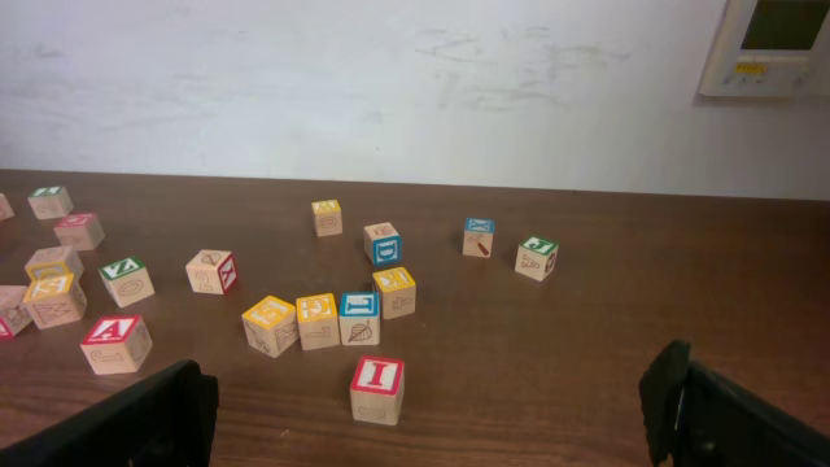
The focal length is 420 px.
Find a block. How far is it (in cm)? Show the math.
Location: (376, 391)
Edge pixels: (373, 421), (381, 357)
Span in pixels = sqrt((381 - 373)**2 + (421 - 357)**2) = 64 px
Physical span ~ 4.1 cm
Depth = focal length * physical span / span in pixels = 420 * 4.1 / 64 = 26.9 cm
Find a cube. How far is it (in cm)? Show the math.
Location: (269, 319)
Edge pixels: (249, 344), (293, 307)
Span in pixels = sqrt((293 - 249)**2 + (344 - 307)**2) = 57 px
Physical span ~ 4.7 cm
Depth = focal length * physical span / span in pixels = 420 * 4.7 / 57 = 34.6 cm
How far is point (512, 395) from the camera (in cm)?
29.9
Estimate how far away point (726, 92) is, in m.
0.529
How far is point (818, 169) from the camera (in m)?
0.578
